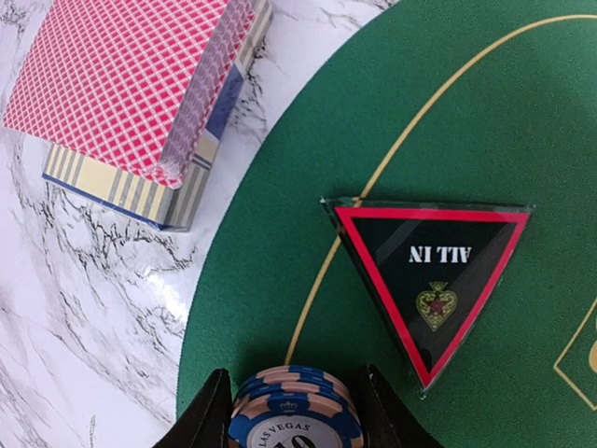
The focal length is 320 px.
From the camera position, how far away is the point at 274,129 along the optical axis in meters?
0.10

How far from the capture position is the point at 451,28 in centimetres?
9.6

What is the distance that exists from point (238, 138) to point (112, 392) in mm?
118

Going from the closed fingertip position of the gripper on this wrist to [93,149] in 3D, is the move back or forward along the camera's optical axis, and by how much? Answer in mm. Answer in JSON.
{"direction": "back", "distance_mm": 18}

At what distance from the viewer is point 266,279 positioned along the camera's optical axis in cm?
10.1

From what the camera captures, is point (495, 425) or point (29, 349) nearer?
point (495, 425)

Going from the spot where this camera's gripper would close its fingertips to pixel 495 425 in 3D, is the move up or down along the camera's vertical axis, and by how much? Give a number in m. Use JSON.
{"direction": "down", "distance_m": 0.023}

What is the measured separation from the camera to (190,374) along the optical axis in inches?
4.09

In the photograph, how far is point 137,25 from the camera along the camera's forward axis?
0.08 metres

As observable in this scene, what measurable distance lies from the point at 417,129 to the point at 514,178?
0.125 ft

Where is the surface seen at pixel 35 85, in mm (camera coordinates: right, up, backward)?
(-93, 50, -85)

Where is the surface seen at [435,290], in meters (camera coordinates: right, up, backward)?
(0.041, -0.019, -0.083)

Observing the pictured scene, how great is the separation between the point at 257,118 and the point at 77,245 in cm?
9.3

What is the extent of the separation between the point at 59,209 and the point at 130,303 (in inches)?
2.27

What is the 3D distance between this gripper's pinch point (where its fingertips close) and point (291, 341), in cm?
1.4

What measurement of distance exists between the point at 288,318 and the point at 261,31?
0.332 ft

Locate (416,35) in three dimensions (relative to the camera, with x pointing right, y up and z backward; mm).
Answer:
(46, 68, -98)

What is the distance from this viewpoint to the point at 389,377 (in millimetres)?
93

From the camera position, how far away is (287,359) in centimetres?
9.9

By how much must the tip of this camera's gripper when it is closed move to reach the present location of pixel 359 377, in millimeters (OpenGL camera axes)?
(19, 5, 6)

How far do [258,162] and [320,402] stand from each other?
7.5 cm

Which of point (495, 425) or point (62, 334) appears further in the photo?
point (62, 334)

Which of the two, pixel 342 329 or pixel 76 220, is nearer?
pixel 342 329

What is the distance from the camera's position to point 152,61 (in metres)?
0.07

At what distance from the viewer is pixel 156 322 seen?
0.357 feet
